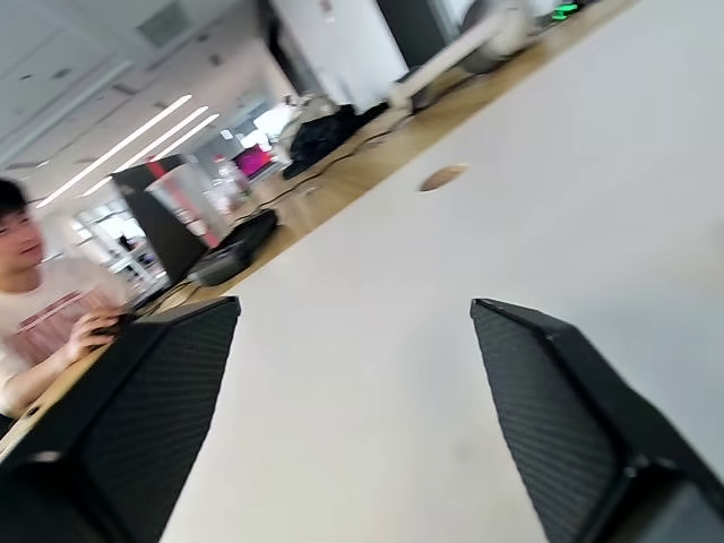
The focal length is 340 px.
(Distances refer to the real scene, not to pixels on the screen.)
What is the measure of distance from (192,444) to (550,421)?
72mm

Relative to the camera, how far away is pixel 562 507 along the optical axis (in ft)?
0.189

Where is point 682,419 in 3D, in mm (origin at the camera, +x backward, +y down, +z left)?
(-92, 35, -87)

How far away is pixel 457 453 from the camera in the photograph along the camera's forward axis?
0.394 ft

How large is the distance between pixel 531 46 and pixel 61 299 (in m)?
1.175

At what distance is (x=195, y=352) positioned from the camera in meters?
0.076

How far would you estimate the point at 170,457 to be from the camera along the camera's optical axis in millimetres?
66

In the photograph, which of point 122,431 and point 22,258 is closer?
point 122,431

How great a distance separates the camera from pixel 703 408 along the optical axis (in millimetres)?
92

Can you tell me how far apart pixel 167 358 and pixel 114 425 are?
0.052 feet

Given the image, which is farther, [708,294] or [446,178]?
[446,178]

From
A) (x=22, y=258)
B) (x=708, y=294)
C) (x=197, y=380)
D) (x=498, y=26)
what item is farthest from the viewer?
(x=22, y=258)

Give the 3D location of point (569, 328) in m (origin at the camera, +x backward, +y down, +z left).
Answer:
(-0.065, 0.007, -0.039)

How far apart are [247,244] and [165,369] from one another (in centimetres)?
46.8

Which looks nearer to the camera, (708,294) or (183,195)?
(708,294)

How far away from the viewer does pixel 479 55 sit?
0.583 m

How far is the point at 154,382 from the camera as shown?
0.206 feet

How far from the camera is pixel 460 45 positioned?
1.893 ft

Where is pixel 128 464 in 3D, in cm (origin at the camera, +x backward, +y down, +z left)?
(-5.5, 2.8, 3.8)

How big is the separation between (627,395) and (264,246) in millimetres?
551

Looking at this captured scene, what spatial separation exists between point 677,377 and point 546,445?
0.228ft

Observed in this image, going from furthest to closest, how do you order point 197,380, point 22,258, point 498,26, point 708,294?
point 22,258 → point 498,26 → point 708,294 → point 197,380

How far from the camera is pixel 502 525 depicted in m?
0.097
